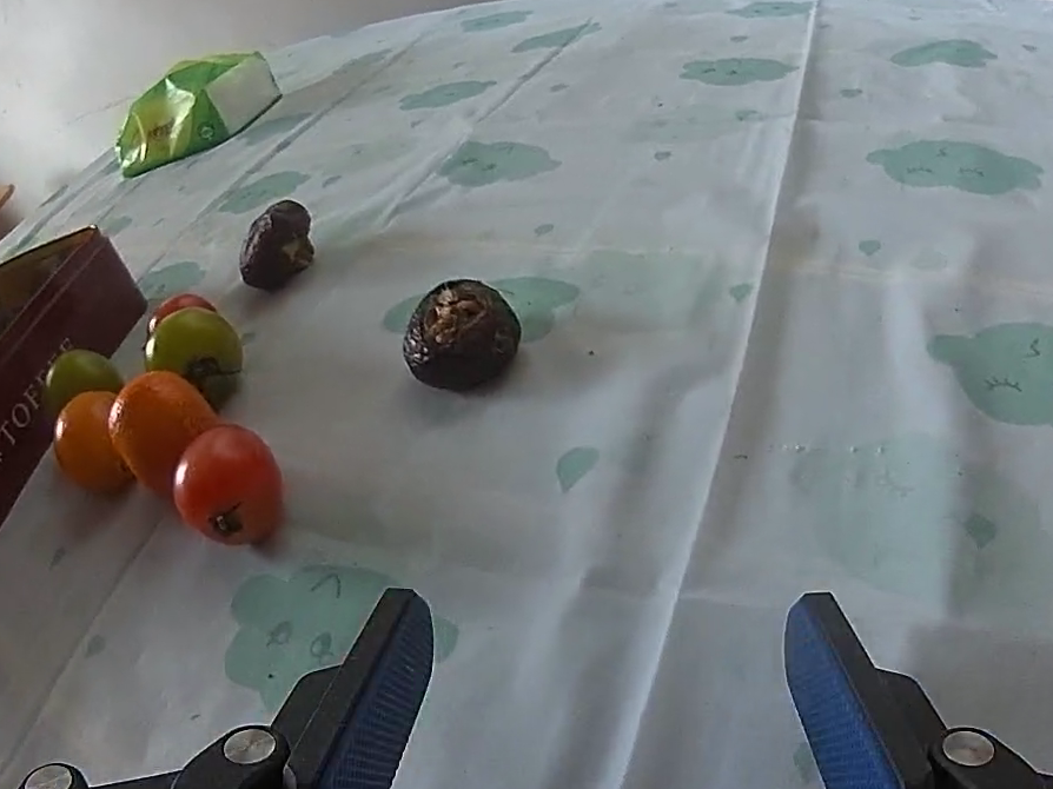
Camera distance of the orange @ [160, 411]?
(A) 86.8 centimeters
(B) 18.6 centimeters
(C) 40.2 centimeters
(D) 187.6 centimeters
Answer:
B
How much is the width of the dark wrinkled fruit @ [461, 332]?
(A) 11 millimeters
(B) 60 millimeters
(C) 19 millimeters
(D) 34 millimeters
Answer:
D
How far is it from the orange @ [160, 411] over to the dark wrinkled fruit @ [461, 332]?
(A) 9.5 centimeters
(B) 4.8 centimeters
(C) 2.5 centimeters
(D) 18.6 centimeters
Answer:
A
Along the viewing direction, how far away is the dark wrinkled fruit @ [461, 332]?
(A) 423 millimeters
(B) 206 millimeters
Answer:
B
